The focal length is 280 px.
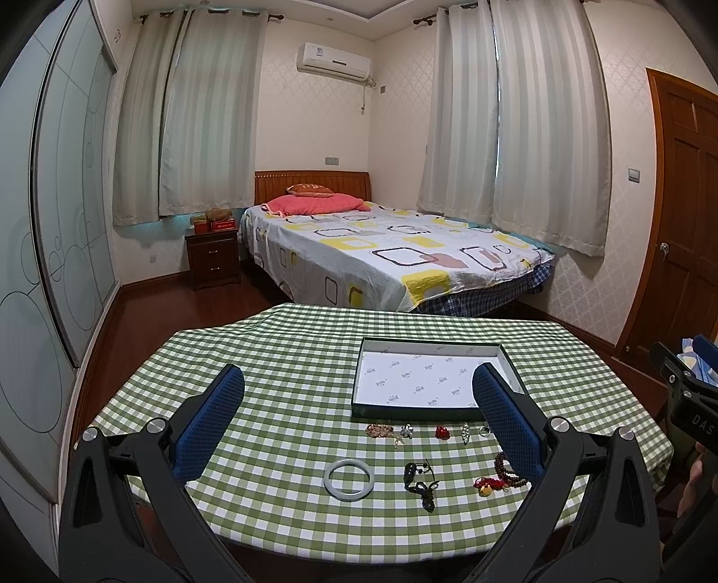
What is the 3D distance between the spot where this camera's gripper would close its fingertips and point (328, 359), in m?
0.480

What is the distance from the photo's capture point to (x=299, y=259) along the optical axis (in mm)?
1431

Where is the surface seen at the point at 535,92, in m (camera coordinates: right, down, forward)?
(1.266, -1.414, 1.292)

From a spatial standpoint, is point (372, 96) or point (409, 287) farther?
point (372, 96)

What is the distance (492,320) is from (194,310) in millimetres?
1907

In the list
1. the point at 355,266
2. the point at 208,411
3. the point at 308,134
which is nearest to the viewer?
the point at 208,411

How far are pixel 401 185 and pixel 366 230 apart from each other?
56.87 inches

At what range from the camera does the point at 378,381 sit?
20.75 inches

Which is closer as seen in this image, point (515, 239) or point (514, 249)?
point (514, 249)

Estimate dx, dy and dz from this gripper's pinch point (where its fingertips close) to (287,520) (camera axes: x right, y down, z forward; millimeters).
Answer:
(-90, 258, 119)

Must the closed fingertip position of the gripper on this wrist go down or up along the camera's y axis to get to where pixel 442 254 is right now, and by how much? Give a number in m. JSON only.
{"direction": "up", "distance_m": 0.190}

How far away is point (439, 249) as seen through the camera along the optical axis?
4.272 ft

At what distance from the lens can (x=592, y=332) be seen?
1435mm

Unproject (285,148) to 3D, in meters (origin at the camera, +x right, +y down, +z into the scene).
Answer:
(-0.750, -1.440, 2.509)

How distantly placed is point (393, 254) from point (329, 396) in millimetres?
751

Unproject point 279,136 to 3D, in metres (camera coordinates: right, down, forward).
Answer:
(-0.803, -1.555, 2.424)

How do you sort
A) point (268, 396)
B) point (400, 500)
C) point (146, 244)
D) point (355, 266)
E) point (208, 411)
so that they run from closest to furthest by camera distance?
point (208, 411)
point (400, 500)
point (268, 396)
point (355, 266)
point (146, 244)

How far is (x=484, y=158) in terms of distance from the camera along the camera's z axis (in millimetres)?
1818

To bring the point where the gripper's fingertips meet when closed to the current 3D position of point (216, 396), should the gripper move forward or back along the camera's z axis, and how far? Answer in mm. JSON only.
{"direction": "back", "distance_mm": 46}

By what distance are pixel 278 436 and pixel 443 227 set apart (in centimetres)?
179.8

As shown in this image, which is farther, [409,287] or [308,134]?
[308,134]

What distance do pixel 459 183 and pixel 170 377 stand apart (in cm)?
229.4

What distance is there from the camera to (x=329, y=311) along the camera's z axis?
83.9cm

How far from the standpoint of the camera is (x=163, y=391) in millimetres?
427

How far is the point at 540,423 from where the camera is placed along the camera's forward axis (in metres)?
0.066

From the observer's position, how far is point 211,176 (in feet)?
6.819

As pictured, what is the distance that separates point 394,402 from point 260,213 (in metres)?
2.133
